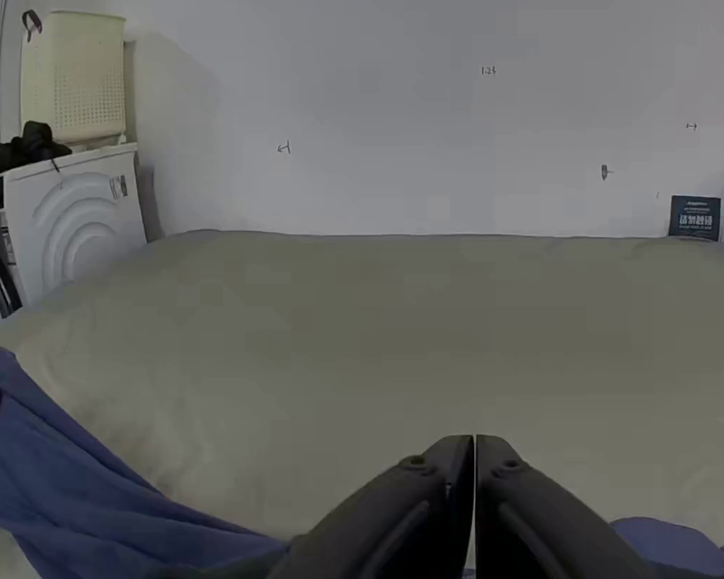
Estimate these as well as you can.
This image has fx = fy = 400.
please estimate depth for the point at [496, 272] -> 78.3 centimetres
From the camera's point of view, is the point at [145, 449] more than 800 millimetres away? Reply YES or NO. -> NO
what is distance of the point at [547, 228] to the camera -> 105.6 centimetres
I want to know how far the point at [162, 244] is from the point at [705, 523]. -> 145.8 centimetres
